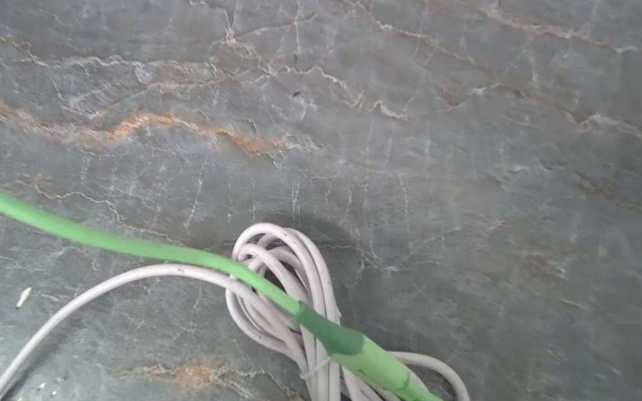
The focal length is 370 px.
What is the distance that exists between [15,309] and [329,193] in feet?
0.49

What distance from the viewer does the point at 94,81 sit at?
0.567 ft

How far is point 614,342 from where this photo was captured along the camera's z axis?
168 mm

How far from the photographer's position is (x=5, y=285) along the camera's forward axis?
146 millimetres

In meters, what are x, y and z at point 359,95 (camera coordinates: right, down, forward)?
(0.017, -0.047, 0.184)

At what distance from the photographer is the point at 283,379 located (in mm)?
150

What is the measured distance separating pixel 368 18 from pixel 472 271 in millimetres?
124

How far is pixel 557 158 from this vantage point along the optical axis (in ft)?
0.61

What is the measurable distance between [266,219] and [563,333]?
0.425 ft

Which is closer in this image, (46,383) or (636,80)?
(46,383)

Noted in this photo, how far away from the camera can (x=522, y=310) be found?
16.7cm

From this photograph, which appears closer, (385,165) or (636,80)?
(385,165)

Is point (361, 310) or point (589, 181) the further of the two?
point (589, 181)

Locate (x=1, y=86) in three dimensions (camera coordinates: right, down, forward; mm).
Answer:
(-164, -55, 167)

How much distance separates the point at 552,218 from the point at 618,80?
0.07m

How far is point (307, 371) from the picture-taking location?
0.454 ft

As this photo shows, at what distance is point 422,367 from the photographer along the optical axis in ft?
0.52
